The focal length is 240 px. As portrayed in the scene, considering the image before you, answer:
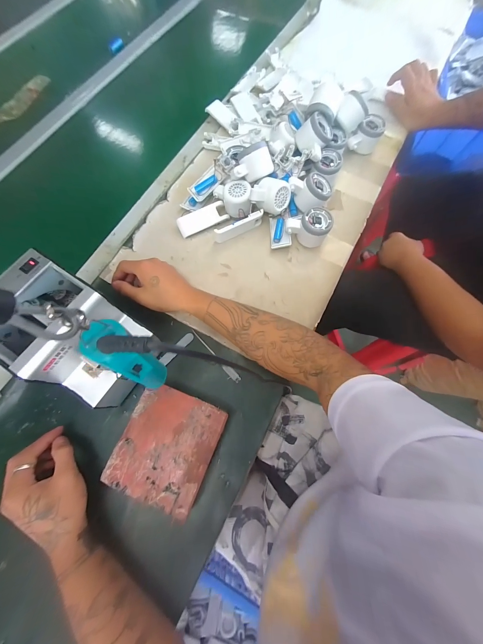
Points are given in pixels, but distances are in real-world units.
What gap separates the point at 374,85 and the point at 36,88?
0.89 m

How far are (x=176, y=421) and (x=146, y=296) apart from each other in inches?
7.81

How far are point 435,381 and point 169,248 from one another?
1130 millimetres

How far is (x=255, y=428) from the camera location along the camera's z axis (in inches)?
15.39

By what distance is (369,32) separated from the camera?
69.1cm

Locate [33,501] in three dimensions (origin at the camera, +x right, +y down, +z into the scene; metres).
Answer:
(-0.249, 0.214, 0.291)

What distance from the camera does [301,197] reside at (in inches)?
19.16

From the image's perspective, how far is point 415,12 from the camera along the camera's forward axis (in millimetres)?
697

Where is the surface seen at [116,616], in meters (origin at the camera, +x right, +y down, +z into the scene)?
(-0.142, 0.335, 0.276)

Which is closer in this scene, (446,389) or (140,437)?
(140,437)

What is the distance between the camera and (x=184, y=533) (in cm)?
34.1

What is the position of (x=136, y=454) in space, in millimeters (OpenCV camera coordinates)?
(-147, 184, 338)

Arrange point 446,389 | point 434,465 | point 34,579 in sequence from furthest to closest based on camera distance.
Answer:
point 446,389, point 34,579, point 434,465

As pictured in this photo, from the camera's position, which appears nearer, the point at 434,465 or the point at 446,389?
the point at 434,465

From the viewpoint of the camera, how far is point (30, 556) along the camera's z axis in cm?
33.8

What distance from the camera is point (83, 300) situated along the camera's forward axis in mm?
295

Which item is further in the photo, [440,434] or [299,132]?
[299,132]

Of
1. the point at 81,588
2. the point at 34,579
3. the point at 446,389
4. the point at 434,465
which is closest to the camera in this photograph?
the point at 434,465

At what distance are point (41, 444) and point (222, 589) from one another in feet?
2.87

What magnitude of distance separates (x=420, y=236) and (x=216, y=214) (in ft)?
2.46

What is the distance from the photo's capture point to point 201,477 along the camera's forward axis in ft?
1.09

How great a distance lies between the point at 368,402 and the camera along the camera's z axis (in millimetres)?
246

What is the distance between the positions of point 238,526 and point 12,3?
5.700 feet
